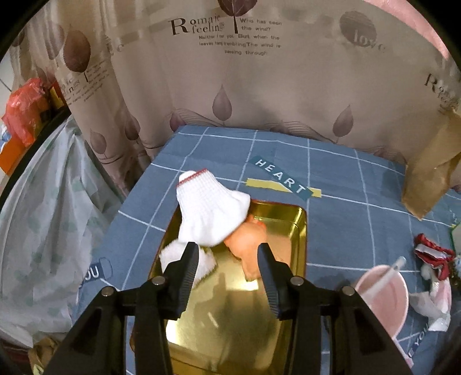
(1) Is the breadth of the white sock located at (213, 210) smaller than 20 cm? Return JSON.
Solution: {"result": true}
(2) need distance the gold tray located at (228, 331) to the white sock located at (213, 210)
Report lengths in cm. Return JSON.
Solution: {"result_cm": 15.9}
